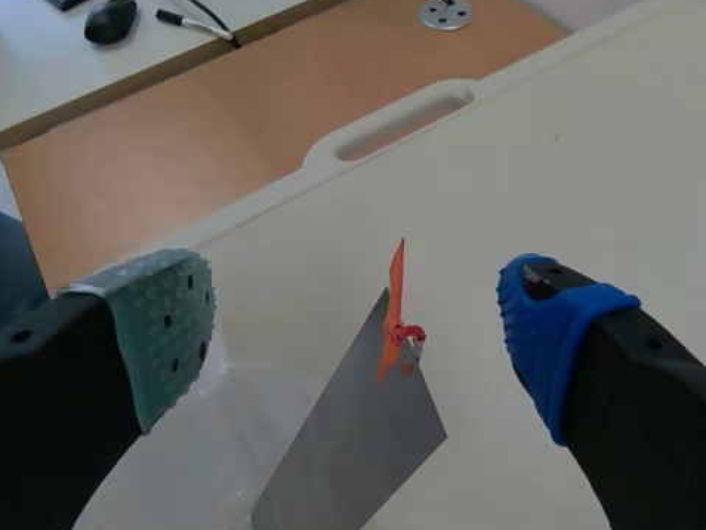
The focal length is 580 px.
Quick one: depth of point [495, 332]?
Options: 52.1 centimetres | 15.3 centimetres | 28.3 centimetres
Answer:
28.3 centimetres
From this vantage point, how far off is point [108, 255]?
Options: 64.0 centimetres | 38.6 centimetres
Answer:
64.0 centimetres
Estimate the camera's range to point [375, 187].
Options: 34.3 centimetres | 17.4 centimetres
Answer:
34.3 centimetres
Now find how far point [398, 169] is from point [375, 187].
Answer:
1.9 centimetres
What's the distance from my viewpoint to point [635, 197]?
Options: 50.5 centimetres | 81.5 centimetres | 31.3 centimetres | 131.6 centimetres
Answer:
31.3 centimetres
